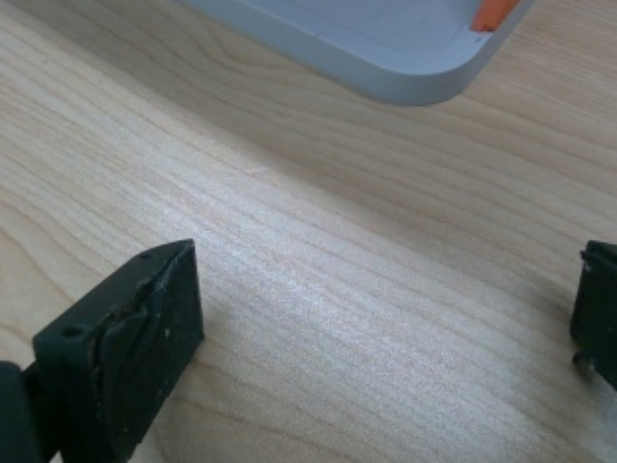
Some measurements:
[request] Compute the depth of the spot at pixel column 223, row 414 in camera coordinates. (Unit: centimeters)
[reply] Close to 9.3 centimeters.
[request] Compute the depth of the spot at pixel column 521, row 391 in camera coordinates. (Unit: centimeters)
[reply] Close to 8.8 centimeters.
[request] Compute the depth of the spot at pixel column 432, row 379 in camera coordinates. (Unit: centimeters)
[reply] Close to 9.1 centimeters.
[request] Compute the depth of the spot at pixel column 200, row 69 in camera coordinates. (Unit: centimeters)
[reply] Close to 14.3 centimeters.
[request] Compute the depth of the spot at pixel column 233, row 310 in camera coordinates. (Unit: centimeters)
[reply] Close to 10.3 centimeters.
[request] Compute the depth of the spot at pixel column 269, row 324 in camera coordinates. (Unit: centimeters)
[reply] Close to 10.1 centimeters.
